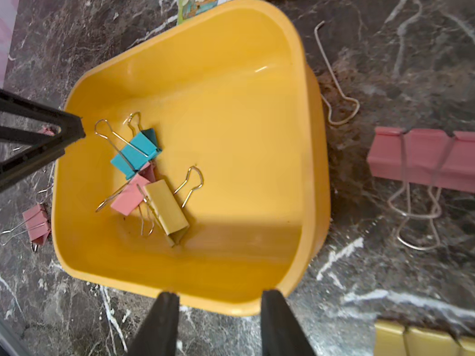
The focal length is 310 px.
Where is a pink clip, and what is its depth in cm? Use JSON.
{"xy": [464, 171], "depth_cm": 14.2}
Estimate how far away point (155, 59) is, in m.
0.242
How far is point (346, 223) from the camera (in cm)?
18.8
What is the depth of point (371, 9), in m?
0.197
